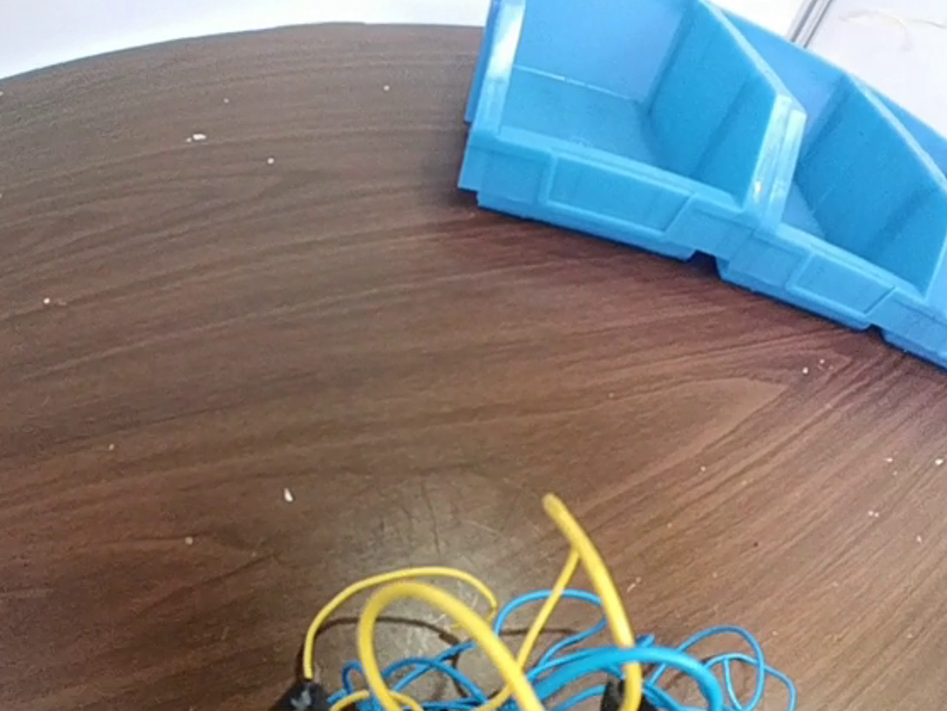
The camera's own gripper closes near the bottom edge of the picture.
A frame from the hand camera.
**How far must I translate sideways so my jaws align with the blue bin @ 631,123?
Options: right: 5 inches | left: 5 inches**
right: 5 inches

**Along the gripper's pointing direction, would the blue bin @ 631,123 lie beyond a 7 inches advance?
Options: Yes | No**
Yes

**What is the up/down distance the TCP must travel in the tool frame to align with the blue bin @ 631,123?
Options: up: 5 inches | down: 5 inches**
up: 5 inches

